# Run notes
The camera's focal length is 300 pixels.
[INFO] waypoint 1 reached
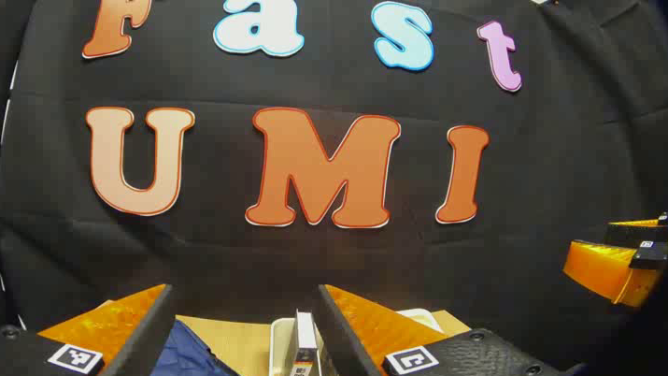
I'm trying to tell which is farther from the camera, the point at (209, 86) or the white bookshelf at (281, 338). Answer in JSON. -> {"estimate": "point at (209, 86)"}
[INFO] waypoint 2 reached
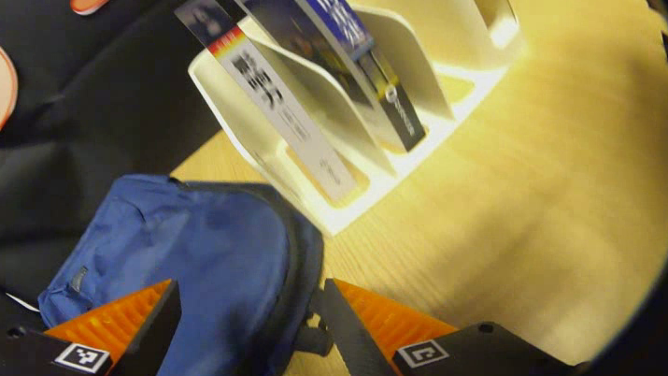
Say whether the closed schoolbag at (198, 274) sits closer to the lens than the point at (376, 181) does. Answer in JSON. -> {"estimate": true}
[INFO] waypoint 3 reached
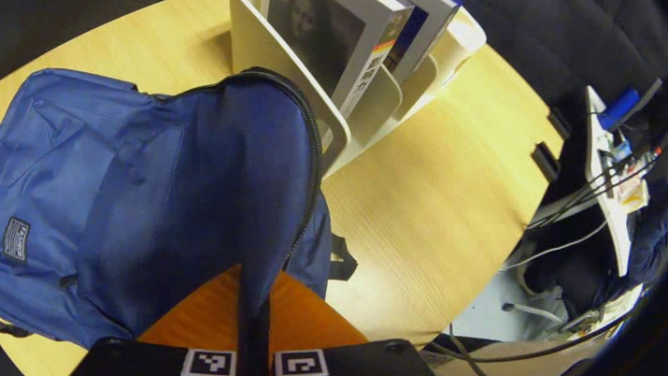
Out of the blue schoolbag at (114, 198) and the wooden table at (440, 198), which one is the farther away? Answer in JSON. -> {"estimate": "wooden table"}
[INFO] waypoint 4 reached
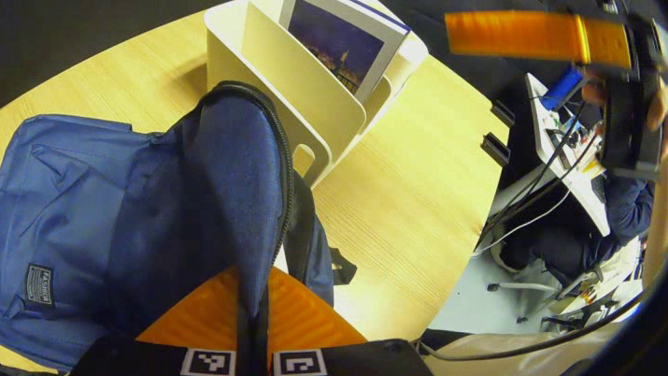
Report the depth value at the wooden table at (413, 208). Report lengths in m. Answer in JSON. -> {"estimate_m": 0.500}
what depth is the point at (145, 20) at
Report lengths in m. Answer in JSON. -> {"estimate_m": 0.402}
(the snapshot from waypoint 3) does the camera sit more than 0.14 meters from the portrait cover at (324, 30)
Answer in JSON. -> {"estimate": true}
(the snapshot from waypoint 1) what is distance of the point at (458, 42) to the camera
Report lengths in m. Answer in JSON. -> {"estimate_m": 0.812}
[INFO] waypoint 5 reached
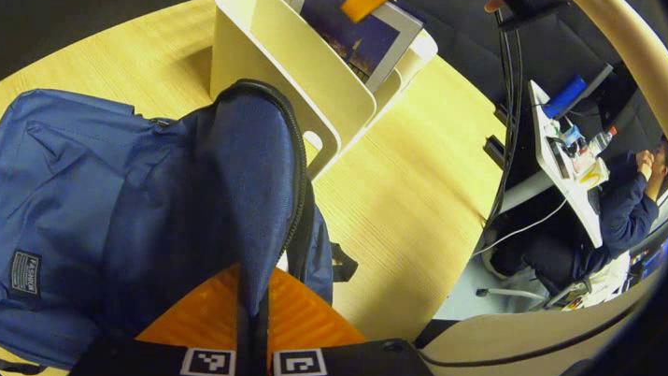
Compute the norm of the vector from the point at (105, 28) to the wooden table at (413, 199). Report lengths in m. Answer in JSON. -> {"estimate_m": 0.650}
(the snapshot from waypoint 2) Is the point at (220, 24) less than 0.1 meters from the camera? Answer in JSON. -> {"estimate": false}
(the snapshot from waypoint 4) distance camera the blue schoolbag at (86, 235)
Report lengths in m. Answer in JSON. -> {"estimate_m": 0.223}
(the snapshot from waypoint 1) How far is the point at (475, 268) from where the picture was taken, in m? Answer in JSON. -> {"estimate_m": 0.882}
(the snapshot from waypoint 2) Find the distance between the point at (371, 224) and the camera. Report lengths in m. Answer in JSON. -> {"estimate_m": 0.276}
